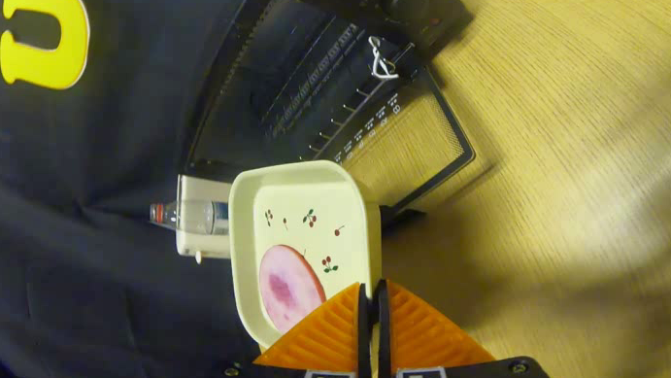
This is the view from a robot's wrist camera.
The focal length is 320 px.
**Question:** In this image, which is closer: the point at (336, 150) or the cream square dish at (304, 228)?
**Answer:** The cream square dish at (304, 228), I think.

**Question:** How far is the point at (191, 215) from me, looking through this camera? A rough figure will do.
**Answer:** Somewhere near 464mm.

**Question:** Depth to the point at (415, 280), please. A rough figure will do.
**Answer:** Estimated at 273mm.

